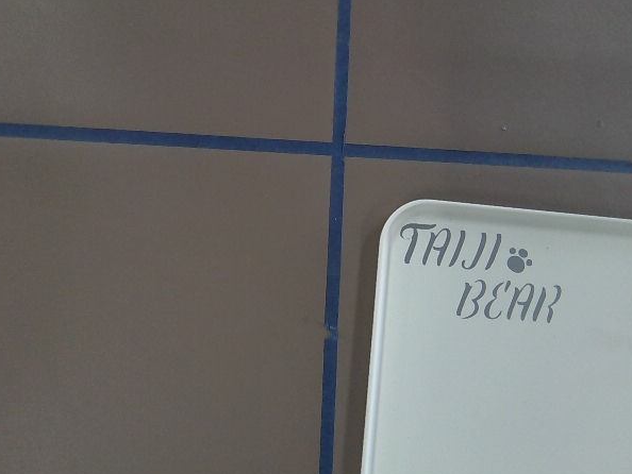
Query: Please report the distance between the lens and pixel (90,10).
[A] 354 millimetres
[B] 1104 millimetres
[C] 1948 millimetres
[D] 625 millimetres
Result: [A] 354 millimetres
Query: How far is pixel (353,89) from me, looking through this camera?
[A] 249 millimetres
[B] 371 millimetres
Result: [B] 371 millimetres
Query: What's the depth to pixel (166,340)?
[A] 192 millimetres
[B] 104 millimetres
[C] 356 millimetres
[D] 658 millimetres
Result: [C] 356 millimetres
Query: Depth reading at pixel (387,439)?
[A] 86 millimetres
[B] 365 millimetres
[C] 177 millimetres
[D] 42 millimetres
Result: [B] 365 millimetres
Query: Could you check if pixel (432,35) is closer to the camera than 760 millimetres?
[A] Yes
[B] No
Result: [A] Yes
Query: Give me the range from the camera to pixel (282,55).
[A] 366 millimetres
[B] 259 millimetres
Result: [A] 366 millimetres
Query: Could you estimate how far pixel (223,356) is from the camera?
[A] 173 millimetres
[B] 84 millimetres
[C] 359 millimetres
Result: [C] 359 millimetres
